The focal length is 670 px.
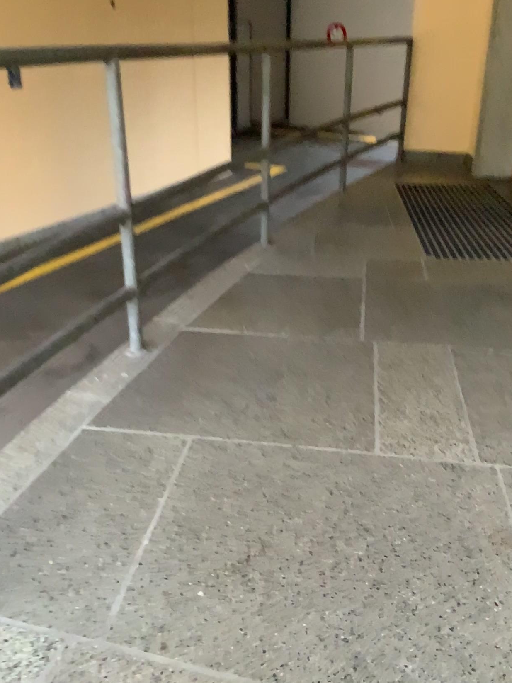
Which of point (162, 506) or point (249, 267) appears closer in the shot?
point (162, 506)

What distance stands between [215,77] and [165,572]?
1.84 m

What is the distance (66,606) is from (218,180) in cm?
183

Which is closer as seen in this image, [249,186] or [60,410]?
[60,410]

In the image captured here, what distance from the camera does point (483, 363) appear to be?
2124mm

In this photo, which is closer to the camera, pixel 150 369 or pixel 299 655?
pixel 299 655

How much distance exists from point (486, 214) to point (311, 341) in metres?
2.16

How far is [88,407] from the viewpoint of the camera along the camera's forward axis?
1873mm

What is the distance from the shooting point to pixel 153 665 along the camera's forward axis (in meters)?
1.11

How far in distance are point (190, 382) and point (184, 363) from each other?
130 millimetres

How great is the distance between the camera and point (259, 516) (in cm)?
146

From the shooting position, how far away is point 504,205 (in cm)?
411

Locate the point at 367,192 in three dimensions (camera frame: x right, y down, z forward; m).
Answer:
(0.71, -0.94, 4.20)

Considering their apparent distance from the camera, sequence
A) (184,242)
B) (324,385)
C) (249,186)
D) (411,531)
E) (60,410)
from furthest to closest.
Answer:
1. (249,186)
2. (184,242)
3. (324,385)
4. (60,410)
5. (411,531)

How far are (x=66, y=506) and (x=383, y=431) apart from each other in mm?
818

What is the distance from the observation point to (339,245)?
11.0 ft

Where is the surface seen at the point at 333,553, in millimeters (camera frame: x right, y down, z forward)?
(156, 425, 1351)

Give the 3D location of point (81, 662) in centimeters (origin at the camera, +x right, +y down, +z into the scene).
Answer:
(-29, 53, 112)

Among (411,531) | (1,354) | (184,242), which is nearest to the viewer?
(411,531)

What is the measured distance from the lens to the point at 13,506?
58.5 inches

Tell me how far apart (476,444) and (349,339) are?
0.69 metres

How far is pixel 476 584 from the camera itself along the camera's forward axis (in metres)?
1.27

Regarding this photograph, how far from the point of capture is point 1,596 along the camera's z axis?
1.24m
